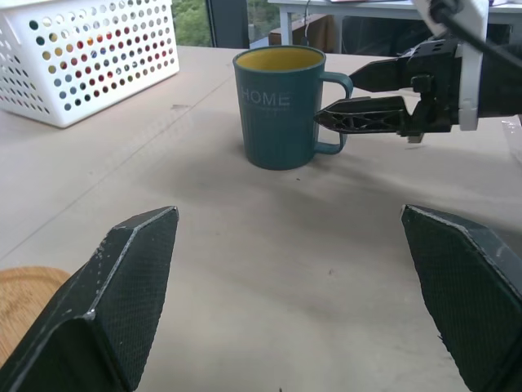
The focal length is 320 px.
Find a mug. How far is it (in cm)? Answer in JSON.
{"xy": [280, 105], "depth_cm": 26.3}
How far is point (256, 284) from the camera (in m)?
0.20
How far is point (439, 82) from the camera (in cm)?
20.9
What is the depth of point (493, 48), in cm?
16.5
